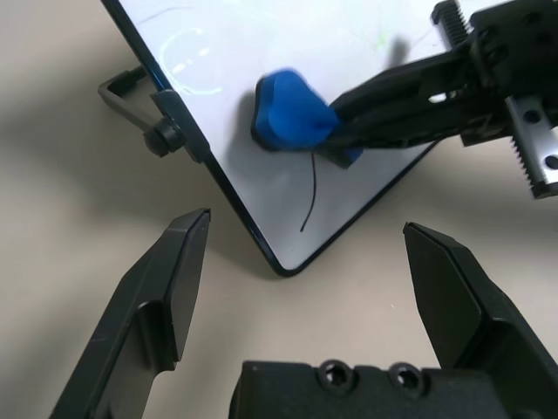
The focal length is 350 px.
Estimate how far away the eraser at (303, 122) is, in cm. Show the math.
True size ≈ 3.6 cm
Opposite edges: (275, 150), (325, 103)
Size in the image = sqrt((325 - 275)^2 + (150 - 103)^2) = 69 px
Depth = focal length * true size / size in the image = 350 * 3.6 / 69 = 18.3 cm
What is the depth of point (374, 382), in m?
0.058
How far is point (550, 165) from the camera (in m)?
0.139
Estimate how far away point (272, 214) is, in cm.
18.2
